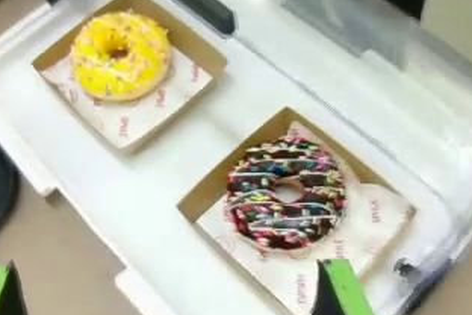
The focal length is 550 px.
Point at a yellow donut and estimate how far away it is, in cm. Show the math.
Position in the image: (120, 50)
Opposite edges: (70, 56), (170, 56)
Size in the image = 170 − 70 = 100 px
Actual size ≈ 9.3 cm
Depth = focal length × actual size / size in the image = 550 × 9.3 / 100 = 51.1 cm
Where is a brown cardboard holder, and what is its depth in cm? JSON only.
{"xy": [183, 40], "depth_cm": 51.8}
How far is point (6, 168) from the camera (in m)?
0.480
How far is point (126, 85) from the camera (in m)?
0.482
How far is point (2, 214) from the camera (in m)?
0.455
